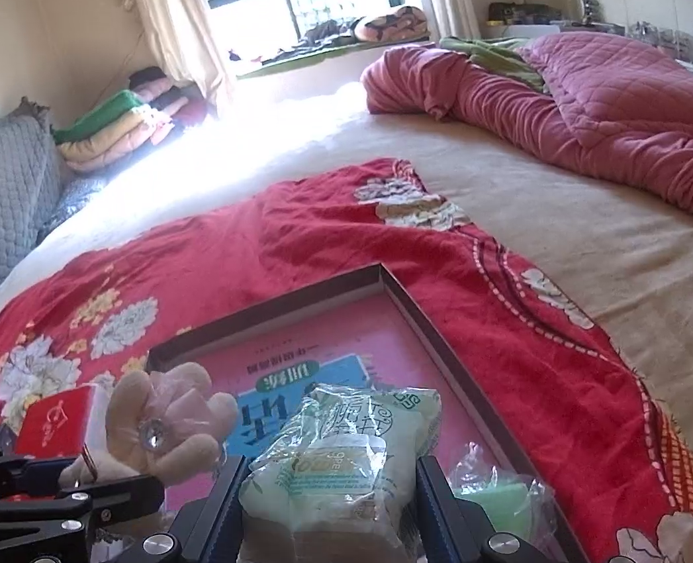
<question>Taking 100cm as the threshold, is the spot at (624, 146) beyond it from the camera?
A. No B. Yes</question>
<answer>A</answer>
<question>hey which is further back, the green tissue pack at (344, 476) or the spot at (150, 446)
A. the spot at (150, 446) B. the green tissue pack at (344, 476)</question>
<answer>A</answer>
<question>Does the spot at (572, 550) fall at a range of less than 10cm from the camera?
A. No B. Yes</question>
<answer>A</answer>
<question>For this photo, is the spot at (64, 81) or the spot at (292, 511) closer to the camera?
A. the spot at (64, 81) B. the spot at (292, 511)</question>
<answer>B</answer>
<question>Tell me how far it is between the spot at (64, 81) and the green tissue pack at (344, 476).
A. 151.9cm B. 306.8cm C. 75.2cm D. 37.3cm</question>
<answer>B</answer>
